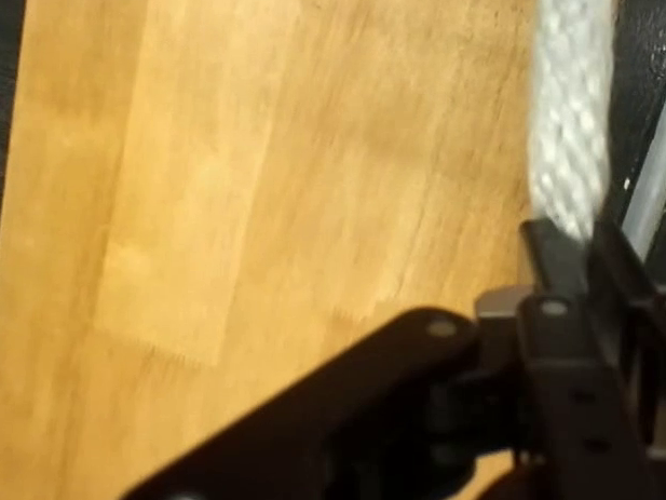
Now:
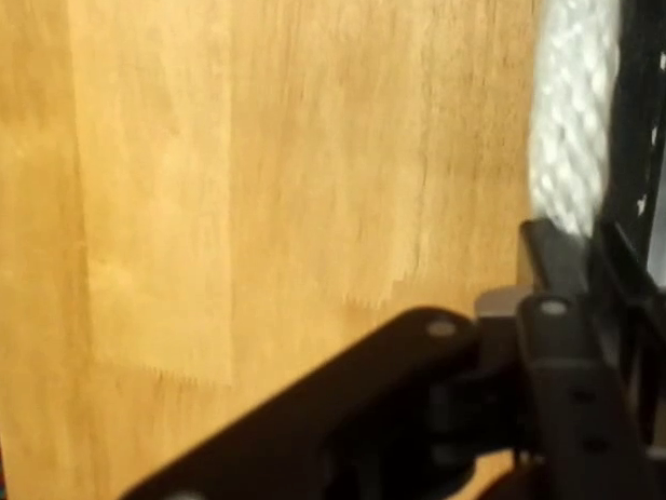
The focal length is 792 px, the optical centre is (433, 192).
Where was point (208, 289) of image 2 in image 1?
[214, 283]
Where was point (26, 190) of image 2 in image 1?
[65, 173]
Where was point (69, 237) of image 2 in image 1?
[96, 219]
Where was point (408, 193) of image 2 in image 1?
[403, 234]
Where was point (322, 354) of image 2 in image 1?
[302, 351]
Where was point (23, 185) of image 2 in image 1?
[63, 169]
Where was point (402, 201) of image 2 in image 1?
[396, 239]
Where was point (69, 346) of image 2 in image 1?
[72, 312]
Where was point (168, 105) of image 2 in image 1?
[214, 128]
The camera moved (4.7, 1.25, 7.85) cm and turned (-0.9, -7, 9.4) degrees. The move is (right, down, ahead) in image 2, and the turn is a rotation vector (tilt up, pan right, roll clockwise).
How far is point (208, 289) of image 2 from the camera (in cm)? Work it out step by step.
Same point in image 1: (214, 283)
Lens distortion: small
Corrected for the turn = (214, 283) rotated by (0.9, 7, -9.4) degrees = (331, 294)
Disparity in x = 331 − 208 = 123 px
Pixels from centre = 331 − 433 = -102 px
Depth = (focal length × move right − pixels from centre × move ahead) / disparity = (792 × 4.7 − (-102) × 7.85) / 123 = (3722.4 − (-800.7)) / 123 = 4523.1 / 123 = 36.8 cm
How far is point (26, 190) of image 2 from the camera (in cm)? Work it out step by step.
Same point in image 1: (65, 173)
Lens distortion: small
Corrected for the turn = (65, 173) rotated by (0.9, 7, -9.4) degrees = (177, 212)
Disparity in x = 177 − 26 = 151 px
Pixels from centre = 177 − 433 = -256 px
Depth = (focal length × move right − pixels from centre × move ahead) / disparity = (792 × 4.7 − (-256) × 7.85) / 151 = (3722.4 − (-2009.6)) / 151 = 5732 / 151 = 38.0 cm
